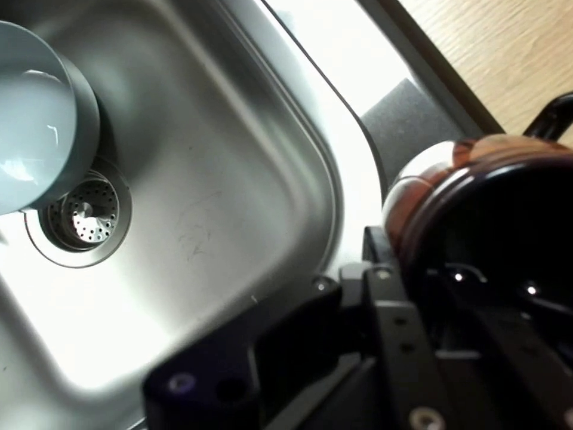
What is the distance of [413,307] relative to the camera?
0.342 feet

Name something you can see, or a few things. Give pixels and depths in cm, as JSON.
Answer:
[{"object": "drain", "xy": [89, 215], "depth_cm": 44.7}, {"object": "cup", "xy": [495, 150], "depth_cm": 15.1}, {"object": "sink basin", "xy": [190, 209], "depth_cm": 42.7}]

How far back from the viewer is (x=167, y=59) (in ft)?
1.45

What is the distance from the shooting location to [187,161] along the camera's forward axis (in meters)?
0.43

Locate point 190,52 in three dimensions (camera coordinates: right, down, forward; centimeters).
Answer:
(-9.4, -16.0, 43.9)

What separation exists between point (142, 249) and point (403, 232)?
0.34 m

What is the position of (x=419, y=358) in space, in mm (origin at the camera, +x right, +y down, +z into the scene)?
(27, 29, 86)

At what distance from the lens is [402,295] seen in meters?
0.12

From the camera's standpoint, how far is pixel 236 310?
411 mm

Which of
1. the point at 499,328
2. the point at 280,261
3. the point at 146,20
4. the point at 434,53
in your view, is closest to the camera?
the point at 499,328

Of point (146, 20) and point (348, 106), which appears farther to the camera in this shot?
point (146, 20)

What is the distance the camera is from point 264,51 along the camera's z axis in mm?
276

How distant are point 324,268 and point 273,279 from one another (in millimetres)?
138

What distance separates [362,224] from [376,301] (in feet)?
0.51

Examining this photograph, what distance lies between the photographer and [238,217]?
0.42m

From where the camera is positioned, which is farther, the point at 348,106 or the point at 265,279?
the point at 265,279

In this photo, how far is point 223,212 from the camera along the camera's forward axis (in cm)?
42.1

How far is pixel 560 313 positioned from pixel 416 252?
4.6cm
